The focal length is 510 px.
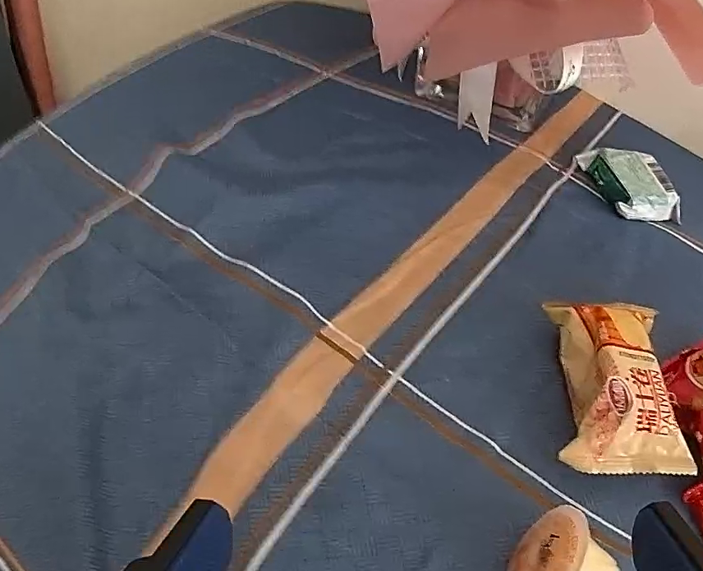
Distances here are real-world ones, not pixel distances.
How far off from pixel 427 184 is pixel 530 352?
0.14 metres

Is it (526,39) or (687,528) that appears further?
(526,39)

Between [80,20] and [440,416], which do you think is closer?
[440,416]

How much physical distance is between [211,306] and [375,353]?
0.09m

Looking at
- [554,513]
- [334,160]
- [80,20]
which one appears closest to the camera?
[554,513]

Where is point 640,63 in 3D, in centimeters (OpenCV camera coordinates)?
(26.3, -22.6, 39.3)

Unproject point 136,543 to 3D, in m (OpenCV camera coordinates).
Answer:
(-0.099, 0.107, 0.186)

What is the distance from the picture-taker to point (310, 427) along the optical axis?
22.3 centimetres

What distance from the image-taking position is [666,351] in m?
0.25

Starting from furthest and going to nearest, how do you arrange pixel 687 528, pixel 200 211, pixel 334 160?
pixel 334 160, pixel 200 211, pixel 687 528

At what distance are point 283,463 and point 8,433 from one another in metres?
0.16

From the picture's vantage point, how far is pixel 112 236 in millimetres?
306

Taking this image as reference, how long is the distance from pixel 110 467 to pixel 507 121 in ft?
1.25

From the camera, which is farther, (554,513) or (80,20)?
(80,20)

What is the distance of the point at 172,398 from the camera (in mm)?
232

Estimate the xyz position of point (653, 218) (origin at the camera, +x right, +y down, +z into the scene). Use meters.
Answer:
(0.217, -0.056, 0.320)

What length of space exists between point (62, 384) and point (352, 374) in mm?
159

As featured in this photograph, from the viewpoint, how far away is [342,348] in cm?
25.0

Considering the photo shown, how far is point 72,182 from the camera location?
34.7cm

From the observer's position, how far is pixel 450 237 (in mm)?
303

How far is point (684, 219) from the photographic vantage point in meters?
0.33

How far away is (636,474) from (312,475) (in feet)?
0.51

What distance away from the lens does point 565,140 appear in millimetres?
385
